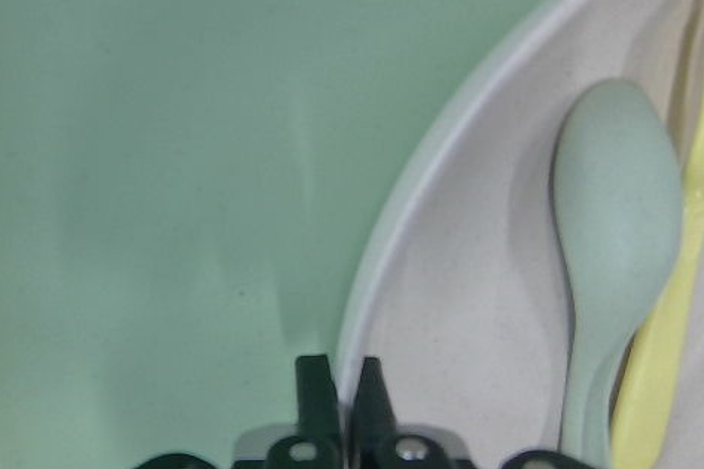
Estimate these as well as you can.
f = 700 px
left-right and up-down from the gripper axis to the plate located at x=460, y=298: right 32 millimetres; up 17 millimetres
depth to the plate located at x=460, y=298: 181 millimetres
